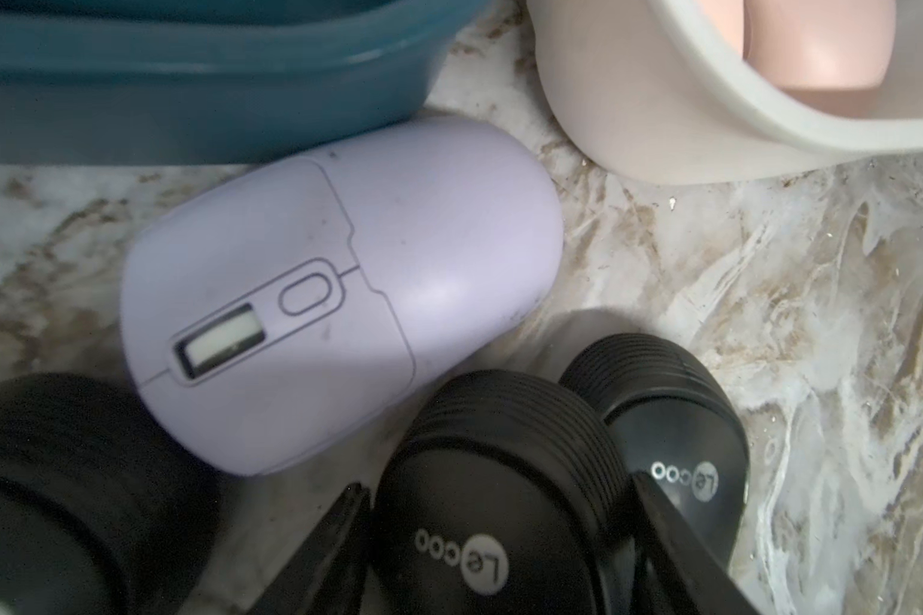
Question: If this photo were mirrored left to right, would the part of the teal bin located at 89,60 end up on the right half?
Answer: yes

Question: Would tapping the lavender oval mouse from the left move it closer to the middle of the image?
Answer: yes

